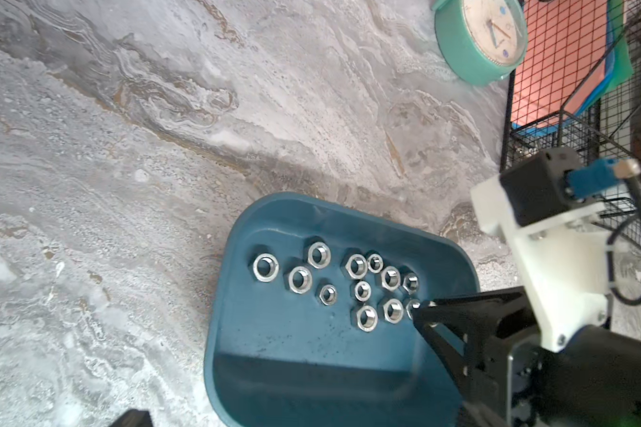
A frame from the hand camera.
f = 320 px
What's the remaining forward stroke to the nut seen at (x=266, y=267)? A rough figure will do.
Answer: Roughly 19 cm ahead of the tips.
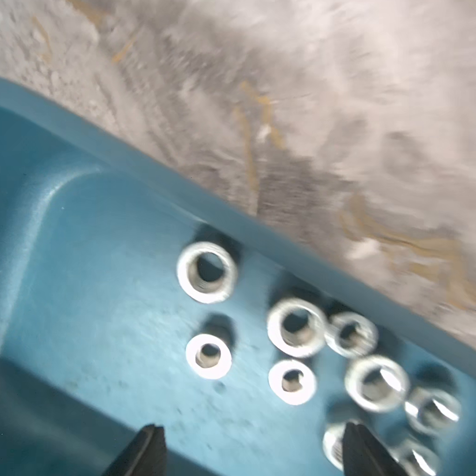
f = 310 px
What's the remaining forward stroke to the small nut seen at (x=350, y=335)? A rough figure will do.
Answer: Roughly 5 cm ahead of the tips.
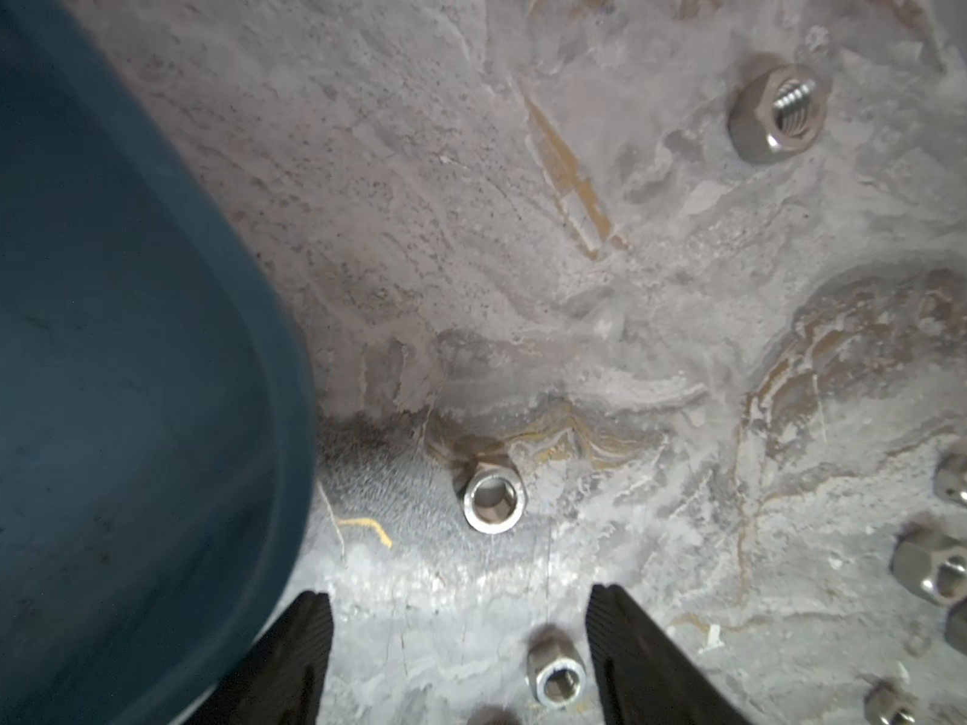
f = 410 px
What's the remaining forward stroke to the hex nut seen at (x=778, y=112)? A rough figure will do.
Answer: Roughly 9 cm ahead of the tips.
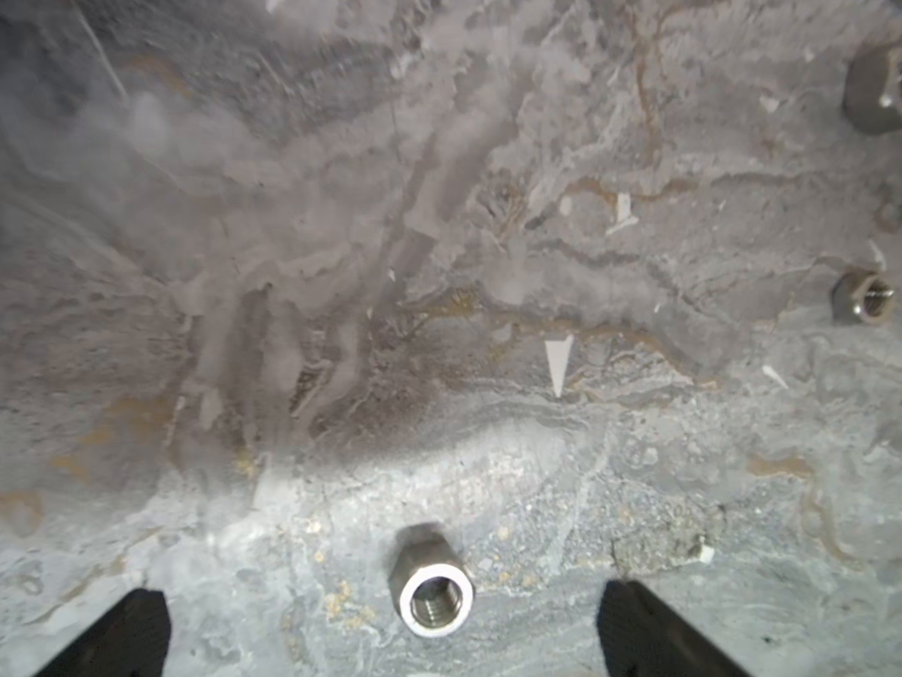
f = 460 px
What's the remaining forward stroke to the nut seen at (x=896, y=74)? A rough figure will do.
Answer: Roughly 11 cm ahead of the tips.
